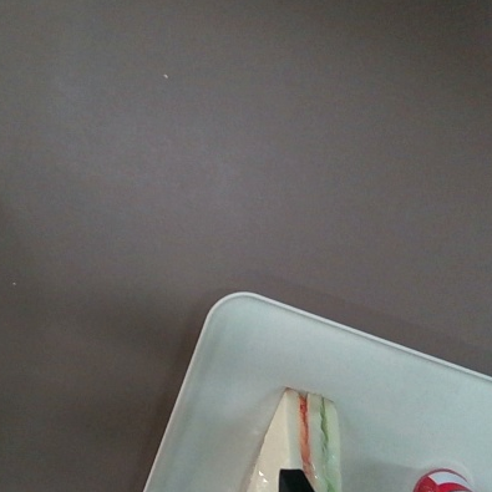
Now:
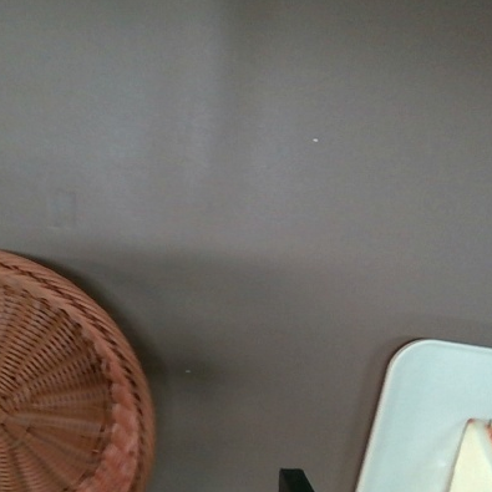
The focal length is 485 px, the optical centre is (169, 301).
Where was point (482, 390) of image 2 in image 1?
[302, 359]
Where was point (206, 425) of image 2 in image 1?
[24, 343]
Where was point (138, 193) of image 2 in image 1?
out of view
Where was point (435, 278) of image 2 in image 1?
[267, 234]
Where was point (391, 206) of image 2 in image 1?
[232, 153]
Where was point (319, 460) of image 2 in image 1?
[131, 402]
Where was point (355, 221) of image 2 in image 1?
[196, 162]
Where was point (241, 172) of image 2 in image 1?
[92, 95]
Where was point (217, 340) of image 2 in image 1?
[47, 257]
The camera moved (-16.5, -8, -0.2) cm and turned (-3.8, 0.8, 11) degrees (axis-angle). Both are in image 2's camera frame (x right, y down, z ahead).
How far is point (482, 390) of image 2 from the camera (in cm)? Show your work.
Same point in image 1: (302, 359)
Lens distortion: small
Corrected for the turn = (302, 359) rotated by (3.8, -0.8, -11) degrees = (300, 301)
Parallax in x = 300 - 482 = -182 px
Pixels from centre = 300 - 169 = 131 px
Depth = (focal length * move right - pixels from centre * move ahead) / parallax = (485 * (-16.5) - 131 * (-0.2)) / (-182) = (-8002.5 - (-26.2)) / (-182) = -7976.3 / (-182) = 43.8 cm
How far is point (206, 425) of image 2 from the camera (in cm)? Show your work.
Same point in image 1: (24, 343)
Lens distortion: small
Corrected for the turn = (24, 343) rotated by (3.8, -0.8, -11) degrees = (25, 339)
Parallax in x = 25 - 206 = -181 px
Pixels from centre = 25 - 169 = -144 px
Depth = (focal length * move right - pixels from centre * move ahead) / parallax = (485 * (-16.5) - (-144) * (-0.2)) / (-181) = (-8002.5 - 28.8) / (-181) = -8031.3 / (-181) = 44.4 cm
